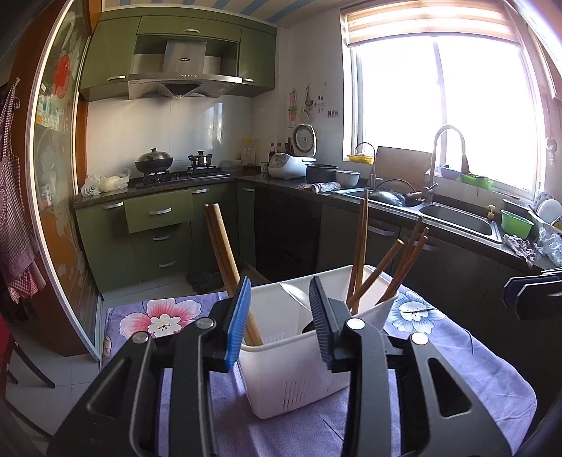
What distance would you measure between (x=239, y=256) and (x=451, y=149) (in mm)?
1819

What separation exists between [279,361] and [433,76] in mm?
1613

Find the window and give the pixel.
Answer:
[443, 113]

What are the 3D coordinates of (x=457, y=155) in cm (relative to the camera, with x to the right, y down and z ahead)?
(106.5, -44.8, 90.4)

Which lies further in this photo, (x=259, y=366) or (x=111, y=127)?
(x=111, y=127)

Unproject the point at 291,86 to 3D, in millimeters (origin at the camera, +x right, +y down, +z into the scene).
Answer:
(114, -1316, 1668)

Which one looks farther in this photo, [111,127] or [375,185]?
[111,127]

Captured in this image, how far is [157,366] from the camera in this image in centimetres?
5.9

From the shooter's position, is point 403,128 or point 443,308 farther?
point 403,128

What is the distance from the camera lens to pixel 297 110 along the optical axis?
5.588 ft

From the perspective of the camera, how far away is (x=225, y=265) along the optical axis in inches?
5.82

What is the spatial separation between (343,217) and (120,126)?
1.94 meters

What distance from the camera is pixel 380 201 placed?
97.1 cm

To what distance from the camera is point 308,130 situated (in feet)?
4.80

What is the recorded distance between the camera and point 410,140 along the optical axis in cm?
113.2

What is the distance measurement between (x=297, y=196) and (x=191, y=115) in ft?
4.82

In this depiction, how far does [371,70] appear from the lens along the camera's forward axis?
3.865 ft

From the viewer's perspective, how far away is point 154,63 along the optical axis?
1.30 m
